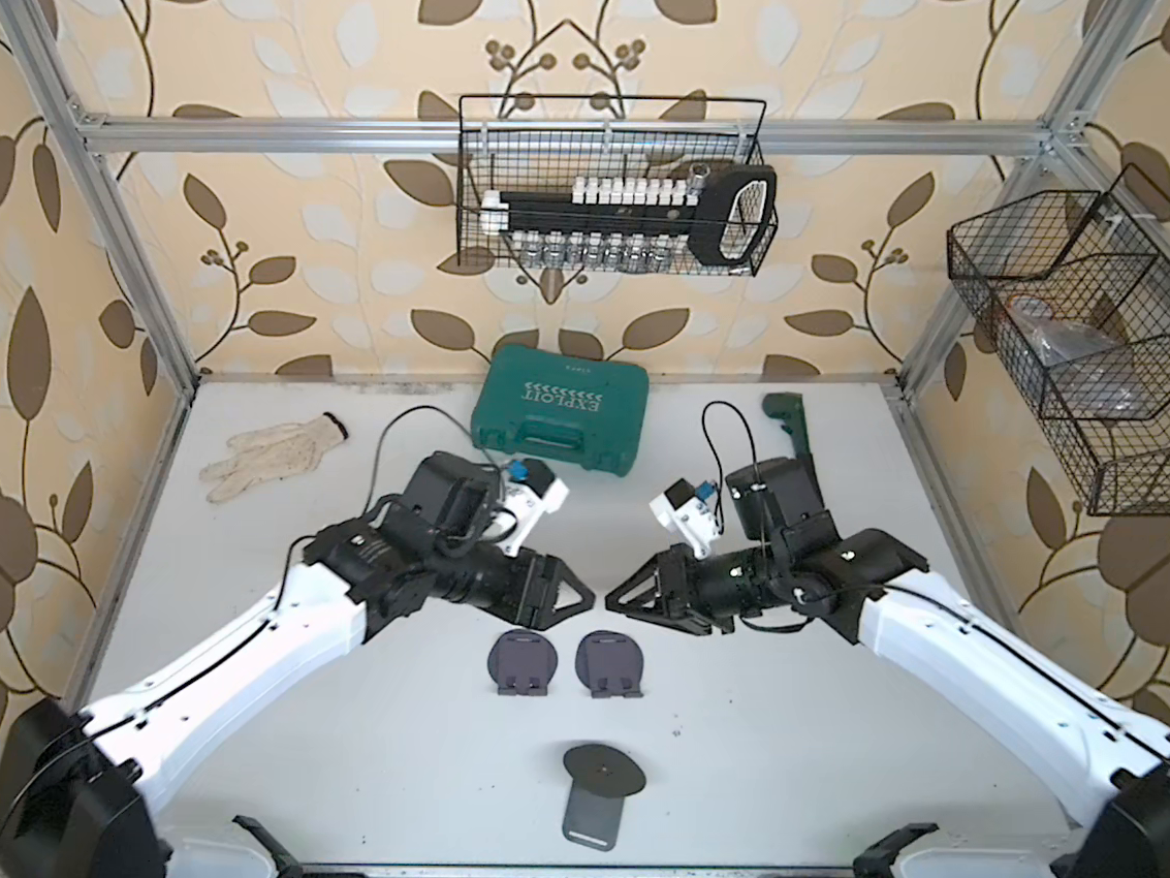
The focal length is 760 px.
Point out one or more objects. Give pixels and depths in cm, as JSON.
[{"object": "green plastic tool case", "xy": [528, 398], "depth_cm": 113.5}, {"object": "white work glove", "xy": [281, 450], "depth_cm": 112.7}, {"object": "black socket set holder", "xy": [608, 222], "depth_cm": 85.5}, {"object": "clear plastic bag", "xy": [1088, 373], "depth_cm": 71.5}]
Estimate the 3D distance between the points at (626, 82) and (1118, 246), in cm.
56.2
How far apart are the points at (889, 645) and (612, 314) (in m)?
0.731
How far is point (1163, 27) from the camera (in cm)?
79.8
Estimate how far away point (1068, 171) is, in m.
0.904
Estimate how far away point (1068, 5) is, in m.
0.830
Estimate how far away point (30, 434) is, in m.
0.879
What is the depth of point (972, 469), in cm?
114.7
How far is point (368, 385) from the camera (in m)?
1.219
